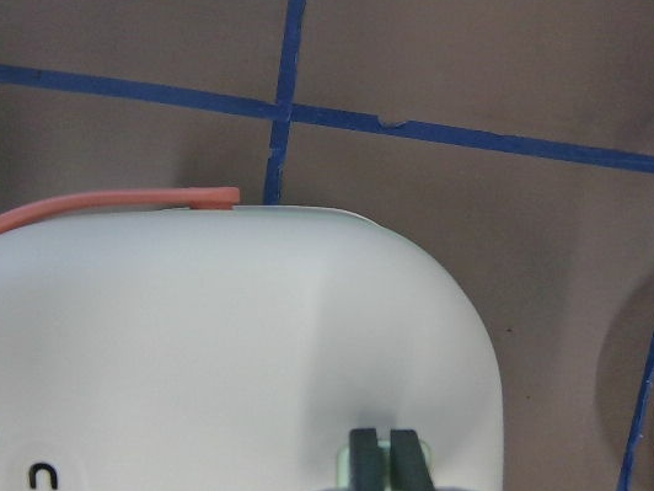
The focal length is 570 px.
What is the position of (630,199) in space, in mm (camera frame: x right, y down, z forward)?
(177, -27, 327)

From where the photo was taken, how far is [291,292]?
162mm

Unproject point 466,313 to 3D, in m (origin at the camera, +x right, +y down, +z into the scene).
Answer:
(0.043, 0.021, 0.175)

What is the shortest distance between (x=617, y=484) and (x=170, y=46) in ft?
1.237

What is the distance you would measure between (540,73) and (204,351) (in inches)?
10.11

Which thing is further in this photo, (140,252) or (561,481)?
(561,481)

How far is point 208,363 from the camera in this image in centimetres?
16.0

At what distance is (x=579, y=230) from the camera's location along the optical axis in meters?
0.330

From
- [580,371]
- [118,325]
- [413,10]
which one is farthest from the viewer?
[580,371]

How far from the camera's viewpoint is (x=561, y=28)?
31.7 centimetres

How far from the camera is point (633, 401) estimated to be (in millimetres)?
341

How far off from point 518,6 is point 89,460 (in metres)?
0.303

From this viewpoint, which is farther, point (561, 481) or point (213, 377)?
point (561, 481)

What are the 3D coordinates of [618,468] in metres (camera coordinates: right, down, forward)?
(0.182, 0.139, 0.346)

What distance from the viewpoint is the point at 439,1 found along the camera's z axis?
1.040 ft

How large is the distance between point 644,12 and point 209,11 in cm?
24.4

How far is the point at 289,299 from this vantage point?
0.531 ft

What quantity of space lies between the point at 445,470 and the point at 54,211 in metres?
0.156

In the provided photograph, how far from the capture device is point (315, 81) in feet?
1.064

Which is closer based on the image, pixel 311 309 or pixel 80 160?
pixel 311 309

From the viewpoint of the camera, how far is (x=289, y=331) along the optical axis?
0.161 metres

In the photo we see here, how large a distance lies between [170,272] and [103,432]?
4.8 cm

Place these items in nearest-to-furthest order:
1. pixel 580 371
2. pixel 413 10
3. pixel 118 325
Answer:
pixel 118 325 < pixel 413 10 < pixel 580 371
